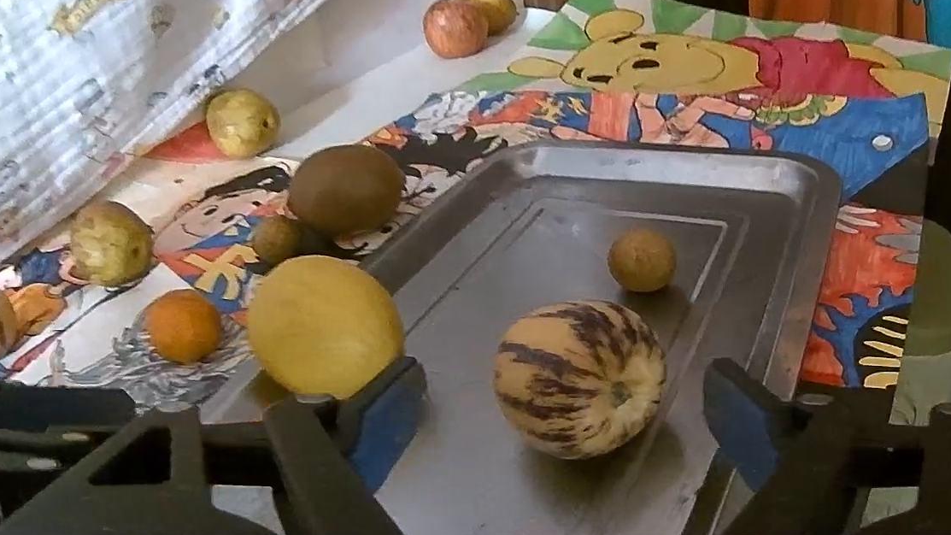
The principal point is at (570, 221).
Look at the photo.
Write the position of the striped melon relative to the camera as x, y, z, in centimeters, using the axes x right, y up, z backward.

[0.5, -4.6, -17.5]

